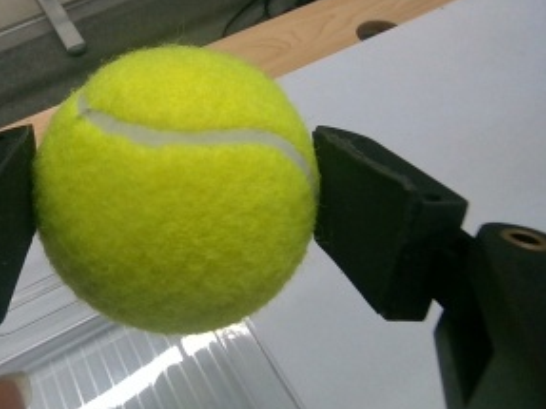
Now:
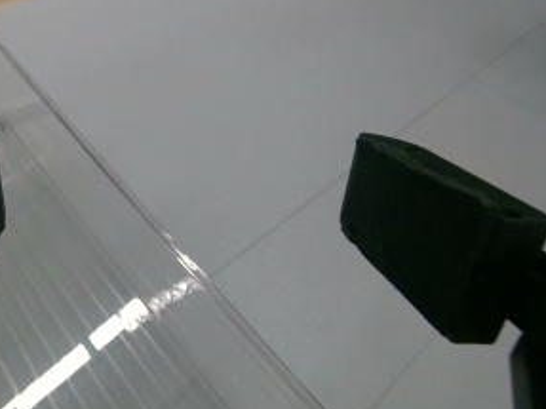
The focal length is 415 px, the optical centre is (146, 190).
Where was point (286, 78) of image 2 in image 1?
hidden
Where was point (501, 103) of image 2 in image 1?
out of view
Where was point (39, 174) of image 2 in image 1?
[226, 360]
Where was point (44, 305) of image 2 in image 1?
out of view
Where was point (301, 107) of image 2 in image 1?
hidden
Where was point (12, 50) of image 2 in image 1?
hidden
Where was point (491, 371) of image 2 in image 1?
out of view
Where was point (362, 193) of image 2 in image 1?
on the gripper
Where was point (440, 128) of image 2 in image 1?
out of view
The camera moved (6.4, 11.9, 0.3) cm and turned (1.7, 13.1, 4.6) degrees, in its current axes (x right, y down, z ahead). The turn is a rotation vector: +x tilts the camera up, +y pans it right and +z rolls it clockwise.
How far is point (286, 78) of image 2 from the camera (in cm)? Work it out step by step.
Same point in image 1: hidden, so can't triangulate
Depth by eye ≈ 32.0 cm
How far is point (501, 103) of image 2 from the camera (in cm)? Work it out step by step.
Same point in image 1: out of view, so can't triangulate
Depth by eye ≈ 32.0 cm
